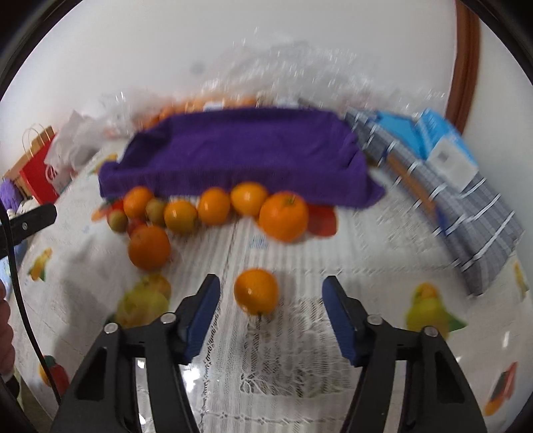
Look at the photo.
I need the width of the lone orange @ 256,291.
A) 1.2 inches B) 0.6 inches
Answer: A
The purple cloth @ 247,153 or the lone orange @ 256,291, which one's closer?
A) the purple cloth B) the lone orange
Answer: B
